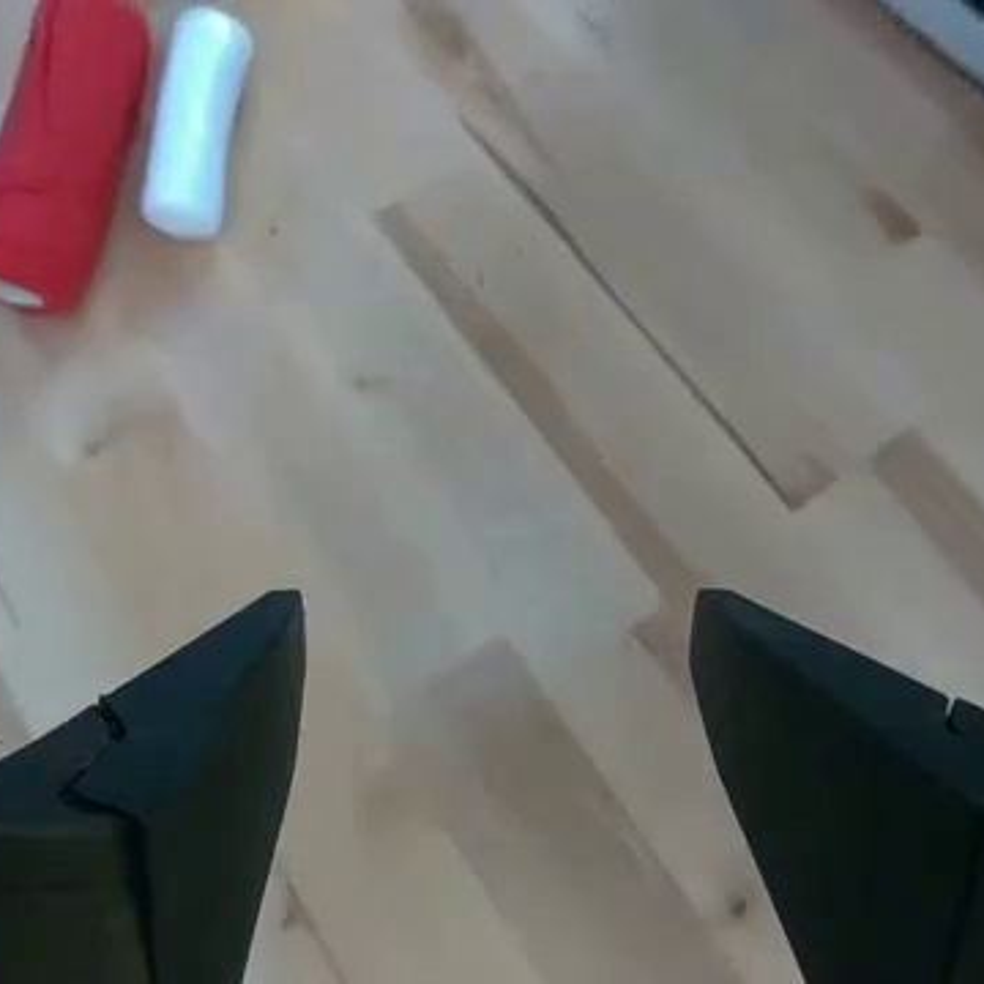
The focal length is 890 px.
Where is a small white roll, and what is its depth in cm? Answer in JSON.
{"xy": [211, 39], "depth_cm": 28.9}
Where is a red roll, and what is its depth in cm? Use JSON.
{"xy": [31, 236], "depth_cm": 27.1}
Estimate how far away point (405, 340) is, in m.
0.282
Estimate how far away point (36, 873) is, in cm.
4.7
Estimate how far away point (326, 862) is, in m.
0.250
